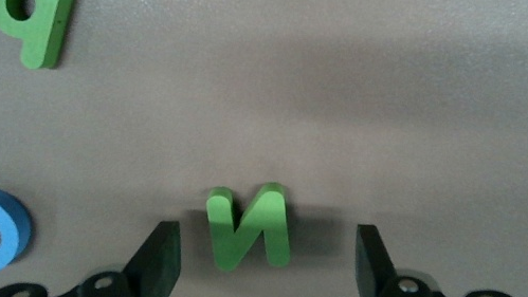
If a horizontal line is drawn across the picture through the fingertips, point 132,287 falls below it.
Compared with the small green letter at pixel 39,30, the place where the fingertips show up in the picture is lower.
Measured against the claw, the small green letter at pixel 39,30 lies left.
